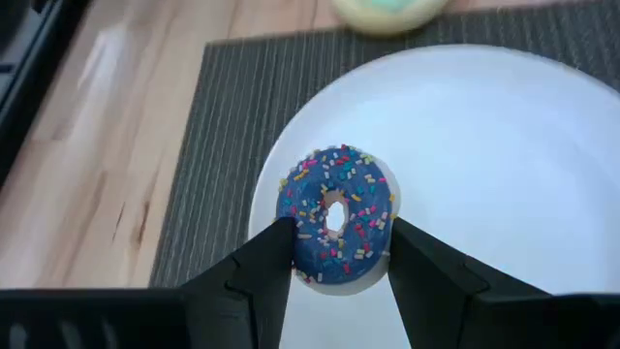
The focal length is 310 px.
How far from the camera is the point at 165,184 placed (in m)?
0.215

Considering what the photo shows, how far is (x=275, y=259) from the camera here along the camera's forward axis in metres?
0.078

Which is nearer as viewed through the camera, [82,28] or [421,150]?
[421,150]

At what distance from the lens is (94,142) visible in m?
0.246

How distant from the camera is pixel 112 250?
20.6 centimetres

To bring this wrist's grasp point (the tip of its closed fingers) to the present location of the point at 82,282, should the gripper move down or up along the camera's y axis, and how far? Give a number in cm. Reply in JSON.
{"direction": "down", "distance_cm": 4.9}

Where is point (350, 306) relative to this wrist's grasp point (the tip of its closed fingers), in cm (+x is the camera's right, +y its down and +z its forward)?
(0.8, 4.4, 4.2)

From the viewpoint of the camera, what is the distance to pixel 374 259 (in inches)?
3.62

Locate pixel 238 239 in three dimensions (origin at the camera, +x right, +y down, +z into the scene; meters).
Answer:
(-0.044, 0.037, 0.187)

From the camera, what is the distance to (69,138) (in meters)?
0.255

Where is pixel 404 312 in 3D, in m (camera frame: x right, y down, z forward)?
(0.026, 0.037, 0.086)

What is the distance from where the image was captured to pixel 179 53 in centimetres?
25.9

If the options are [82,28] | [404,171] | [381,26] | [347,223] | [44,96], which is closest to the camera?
[347,223]

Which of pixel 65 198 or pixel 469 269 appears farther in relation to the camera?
pixel 65 198

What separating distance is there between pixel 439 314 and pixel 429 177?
0.112 metres

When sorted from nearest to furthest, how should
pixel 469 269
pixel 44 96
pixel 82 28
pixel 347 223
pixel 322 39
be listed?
1. pixel 469 269
2. pixel 347 223
3. pixel 322 39
4. pixel 44 96
5. pixel 82 28

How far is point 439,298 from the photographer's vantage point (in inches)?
2.63

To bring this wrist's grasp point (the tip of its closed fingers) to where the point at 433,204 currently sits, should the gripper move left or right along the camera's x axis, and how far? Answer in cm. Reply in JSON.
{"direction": "right", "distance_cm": 5.3}

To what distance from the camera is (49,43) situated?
286 millimetres

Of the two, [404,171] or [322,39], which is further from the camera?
[322,39]

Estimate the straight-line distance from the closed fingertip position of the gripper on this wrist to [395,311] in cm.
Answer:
6.5

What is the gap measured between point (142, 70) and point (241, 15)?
0.095 metres

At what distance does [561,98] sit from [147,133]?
0.262 metres

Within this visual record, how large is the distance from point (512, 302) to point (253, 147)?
181 mm

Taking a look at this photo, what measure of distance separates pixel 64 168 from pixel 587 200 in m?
0.340

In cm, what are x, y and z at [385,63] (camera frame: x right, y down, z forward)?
(4.1, -6.5, 17.8)

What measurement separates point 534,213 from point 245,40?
0.225 metres
